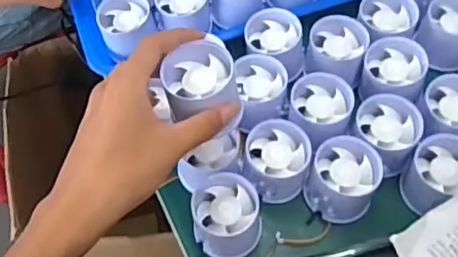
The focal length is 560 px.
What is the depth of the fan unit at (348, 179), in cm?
45.0
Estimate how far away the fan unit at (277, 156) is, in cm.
46.4
